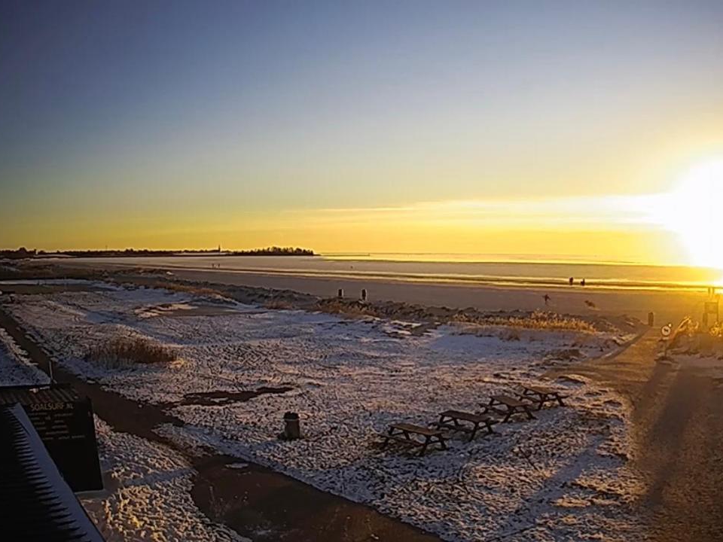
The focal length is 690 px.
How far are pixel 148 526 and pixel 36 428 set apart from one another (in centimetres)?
214

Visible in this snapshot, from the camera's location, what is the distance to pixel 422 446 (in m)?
11.6

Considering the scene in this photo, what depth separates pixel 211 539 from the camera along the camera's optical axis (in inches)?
326

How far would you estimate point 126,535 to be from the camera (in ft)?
27.4

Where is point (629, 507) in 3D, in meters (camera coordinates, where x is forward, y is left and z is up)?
(8.70, -3.48, -3.07)

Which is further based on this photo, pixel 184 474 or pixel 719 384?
pixel 719 384

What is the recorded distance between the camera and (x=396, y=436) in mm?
12351

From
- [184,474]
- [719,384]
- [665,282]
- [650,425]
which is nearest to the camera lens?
[184,474]

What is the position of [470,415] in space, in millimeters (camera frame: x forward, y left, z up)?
(12514, -2003, -2667)

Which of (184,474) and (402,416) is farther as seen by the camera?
(402,416)

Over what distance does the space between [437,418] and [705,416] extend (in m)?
5.27

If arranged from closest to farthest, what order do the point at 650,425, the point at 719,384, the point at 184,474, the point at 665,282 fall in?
1. the point at 184,474
2. the point at 650,425
3. the point at 719,384
4. the point at 665,282

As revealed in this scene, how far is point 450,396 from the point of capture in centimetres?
1585

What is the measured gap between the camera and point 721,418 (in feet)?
42.4

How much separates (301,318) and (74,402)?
21.6 metres

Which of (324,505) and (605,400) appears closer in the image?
(324,505)

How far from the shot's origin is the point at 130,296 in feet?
151

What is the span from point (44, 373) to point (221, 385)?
5.17m

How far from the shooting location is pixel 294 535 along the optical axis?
328 inches

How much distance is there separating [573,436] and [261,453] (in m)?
5.50

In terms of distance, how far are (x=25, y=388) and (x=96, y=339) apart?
593 inches

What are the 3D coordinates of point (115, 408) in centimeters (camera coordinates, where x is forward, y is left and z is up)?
(1511, 528, -296)

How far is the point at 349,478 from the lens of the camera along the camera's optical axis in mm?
10426
